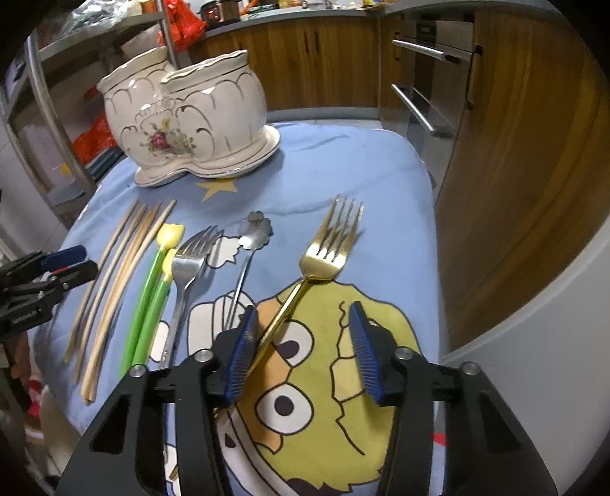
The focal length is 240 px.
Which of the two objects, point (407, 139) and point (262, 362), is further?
point (407, 139)

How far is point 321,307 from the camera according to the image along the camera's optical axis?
130 millimetres

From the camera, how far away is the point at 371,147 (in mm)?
223

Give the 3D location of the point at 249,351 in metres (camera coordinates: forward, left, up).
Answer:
(0.097, 0.025, -0.045)

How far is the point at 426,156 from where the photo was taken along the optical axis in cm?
62.0

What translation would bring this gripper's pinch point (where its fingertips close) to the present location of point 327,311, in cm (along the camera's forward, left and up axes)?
(-0.1, -1.1, 0.3)

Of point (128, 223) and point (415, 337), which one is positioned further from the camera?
point (128, 223)

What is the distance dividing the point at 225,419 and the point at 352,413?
65mm

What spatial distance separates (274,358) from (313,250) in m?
0.070

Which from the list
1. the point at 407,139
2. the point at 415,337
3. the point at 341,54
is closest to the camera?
the point at 415,337

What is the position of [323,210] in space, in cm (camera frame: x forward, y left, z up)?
(17.5, -1.4, 3.1)

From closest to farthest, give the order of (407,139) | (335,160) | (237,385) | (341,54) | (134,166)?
(237,385)
(335,160)
(134,166)
(407,139)
(341,54)

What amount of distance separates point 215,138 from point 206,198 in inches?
2.38

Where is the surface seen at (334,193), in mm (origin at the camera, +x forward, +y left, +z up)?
(185, -23, 48)

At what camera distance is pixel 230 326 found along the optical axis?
0.419 ft

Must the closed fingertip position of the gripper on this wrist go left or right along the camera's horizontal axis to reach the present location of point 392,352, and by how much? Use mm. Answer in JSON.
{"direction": "right", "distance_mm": 33}

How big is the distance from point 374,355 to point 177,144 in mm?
218

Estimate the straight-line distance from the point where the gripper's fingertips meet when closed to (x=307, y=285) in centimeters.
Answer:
2.0

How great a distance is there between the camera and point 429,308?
4.82 inches

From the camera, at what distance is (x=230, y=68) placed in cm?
13.2

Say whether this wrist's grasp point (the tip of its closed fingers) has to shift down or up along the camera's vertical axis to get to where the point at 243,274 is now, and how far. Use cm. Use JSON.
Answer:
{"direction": "up", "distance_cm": 2.2}

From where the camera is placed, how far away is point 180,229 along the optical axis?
179 mm

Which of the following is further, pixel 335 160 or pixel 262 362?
pixel 335 160

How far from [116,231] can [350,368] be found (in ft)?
0.829

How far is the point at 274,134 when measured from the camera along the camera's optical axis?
0.214m

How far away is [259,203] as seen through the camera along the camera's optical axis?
187 mm

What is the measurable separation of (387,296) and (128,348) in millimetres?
171
